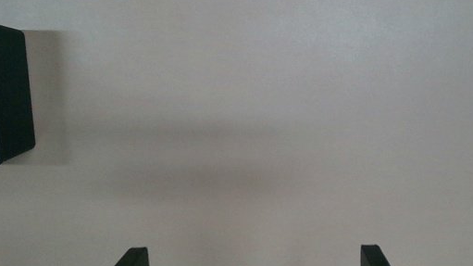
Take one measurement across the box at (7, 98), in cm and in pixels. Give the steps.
Physical size ~ 22.4 cm
Edge pixels: (7, 27), (7, 159)
Apparent size = 159 - 27 = 132 px
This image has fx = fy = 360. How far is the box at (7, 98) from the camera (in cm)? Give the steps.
Distance = focal length * physical size / apparent size = 360 * 22.4 / 132 = 61.1 cm
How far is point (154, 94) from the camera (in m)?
0.658
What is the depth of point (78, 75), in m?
0.658
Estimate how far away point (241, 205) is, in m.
0.684
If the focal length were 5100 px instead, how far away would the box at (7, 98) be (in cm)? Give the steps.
Distance = focal length * physical size / apparent size = 5100 * 22.4 / 132 = 865.5 cm
